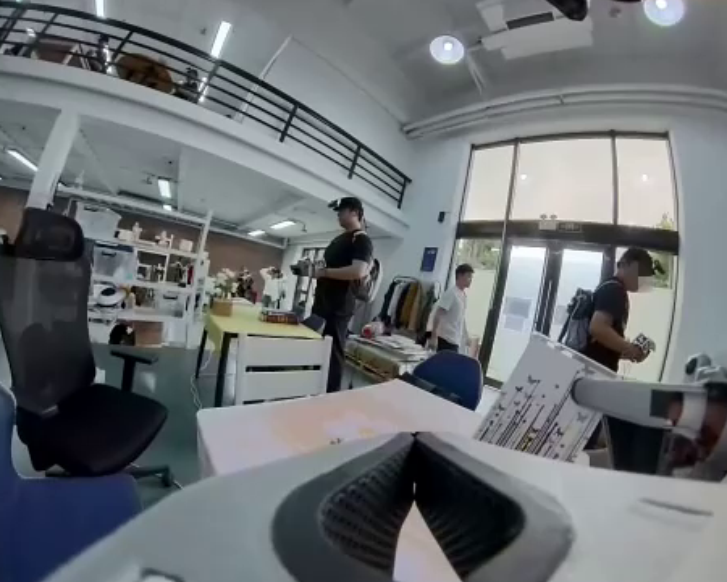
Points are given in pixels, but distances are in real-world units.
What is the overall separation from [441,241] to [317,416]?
419.5 centimetres

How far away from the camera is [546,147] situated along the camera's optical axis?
3.26 m

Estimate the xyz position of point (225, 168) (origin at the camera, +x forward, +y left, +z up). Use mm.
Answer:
(3446, 2133, 1847)

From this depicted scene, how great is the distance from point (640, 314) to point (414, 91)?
6.10 metres

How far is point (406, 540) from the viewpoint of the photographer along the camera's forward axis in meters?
0.23

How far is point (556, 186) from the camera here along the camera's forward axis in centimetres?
306.6

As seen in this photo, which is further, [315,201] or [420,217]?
[420,217]

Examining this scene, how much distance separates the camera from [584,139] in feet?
9.08

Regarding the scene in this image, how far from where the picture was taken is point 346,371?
3.44 m

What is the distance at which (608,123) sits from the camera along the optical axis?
7.564 feet

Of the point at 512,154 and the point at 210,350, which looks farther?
the point at 512,154

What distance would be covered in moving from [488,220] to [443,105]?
2.92 m

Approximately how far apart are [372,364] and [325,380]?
2354mm

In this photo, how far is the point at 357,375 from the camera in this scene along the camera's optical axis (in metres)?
3.27

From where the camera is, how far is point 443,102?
4.49 meters

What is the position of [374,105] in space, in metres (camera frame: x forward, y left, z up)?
(4.453, -0.067, 3.781)

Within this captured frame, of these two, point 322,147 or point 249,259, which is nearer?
point 322,147

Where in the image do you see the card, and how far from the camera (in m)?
[533,401], 0.164 m
